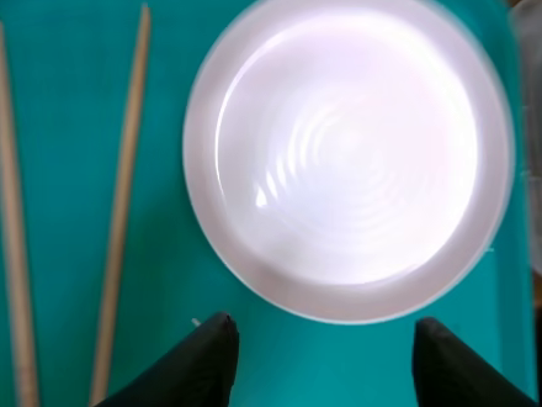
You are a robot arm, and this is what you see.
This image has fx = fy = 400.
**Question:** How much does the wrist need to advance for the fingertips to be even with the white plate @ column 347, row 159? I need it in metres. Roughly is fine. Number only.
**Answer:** 0.14

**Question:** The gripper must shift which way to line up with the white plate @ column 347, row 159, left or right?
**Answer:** right

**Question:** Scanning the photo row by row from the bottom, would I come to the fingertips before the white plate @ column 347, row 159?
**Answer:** yes

